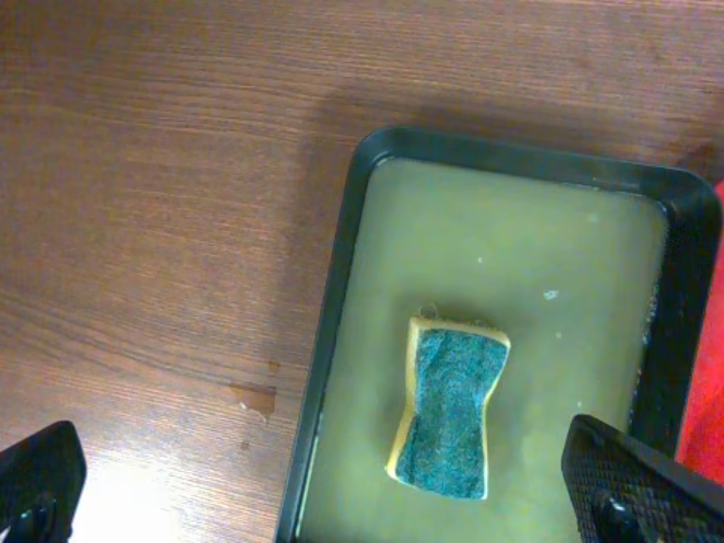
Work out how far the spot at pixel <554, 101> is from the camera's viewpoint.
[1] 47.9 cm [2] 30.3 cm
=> 2
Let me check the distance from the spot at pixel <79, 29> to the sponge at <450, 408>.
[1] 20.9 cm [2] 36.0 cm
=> 2
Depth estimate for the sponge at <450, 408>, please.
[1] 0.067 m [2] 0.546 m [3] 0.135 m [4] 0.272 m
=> 4
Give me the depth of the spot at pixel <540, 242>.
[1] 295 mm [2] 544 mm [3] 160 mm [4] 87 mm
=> 1
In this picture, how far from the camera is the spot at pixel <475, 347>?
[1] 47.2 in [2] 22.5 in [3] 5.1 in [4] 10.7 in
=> 4
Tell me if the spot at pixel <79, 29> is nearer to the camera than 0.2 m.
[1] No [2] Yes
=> 1
